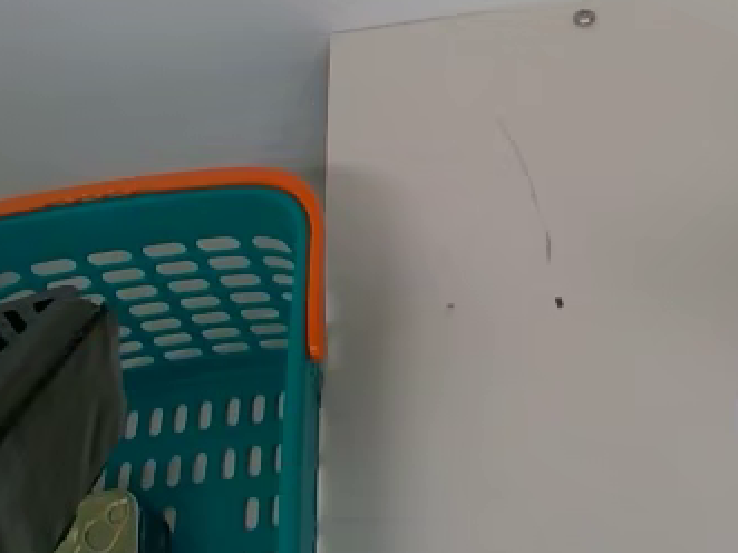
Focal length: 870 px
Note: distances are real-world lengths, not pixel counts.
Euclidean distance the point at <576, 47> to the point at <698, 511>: 0.294 m
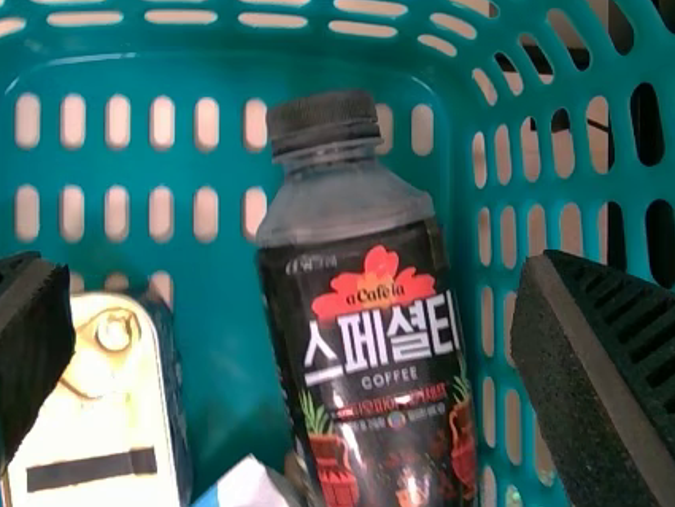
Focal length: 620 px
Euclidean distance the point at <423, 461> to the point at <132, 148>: 0.165 m
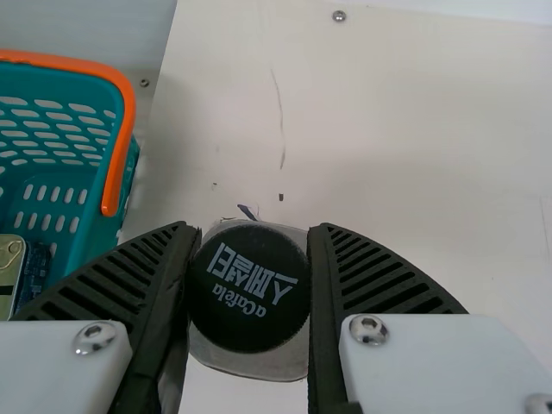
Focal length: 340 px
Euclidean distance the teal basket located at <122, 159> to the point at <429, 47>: 0.313 m
